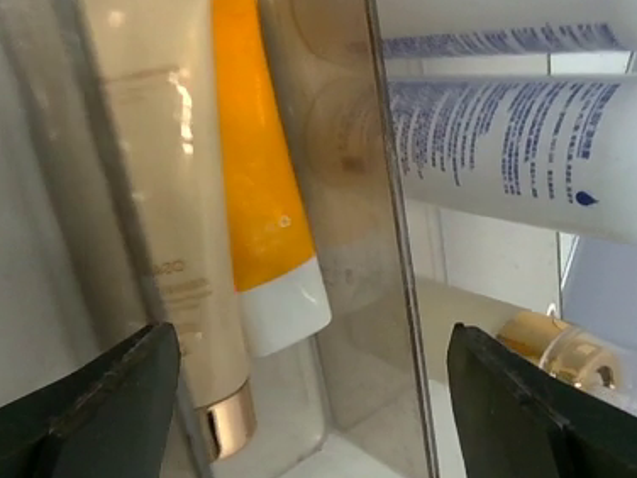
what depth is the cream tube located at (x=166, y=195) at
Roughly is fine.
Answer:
The cream tube located at (x=166, y=195) sits about 0.18 metres away.
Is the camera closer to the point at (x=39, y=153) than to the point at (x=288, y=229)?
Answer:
yes
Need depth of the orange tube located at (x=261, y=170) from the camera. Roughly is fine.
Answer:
It's about 0.21 metres away.
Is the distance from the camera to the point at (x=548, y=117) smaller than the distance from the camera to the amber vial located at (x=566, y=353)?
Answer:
yes
